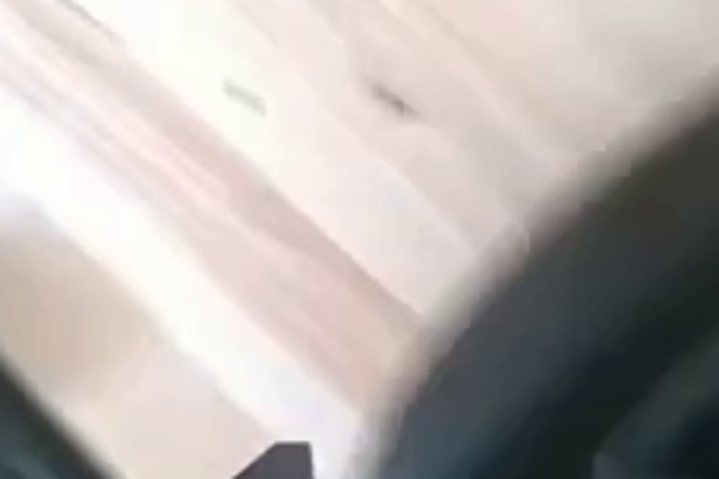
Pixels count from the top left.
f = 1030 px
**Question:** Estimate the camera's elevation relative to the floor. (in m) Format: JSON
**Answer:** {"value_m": 0.161}

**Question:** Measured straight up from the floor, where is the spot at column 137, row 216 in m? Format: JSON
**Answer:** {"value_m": 0.000}

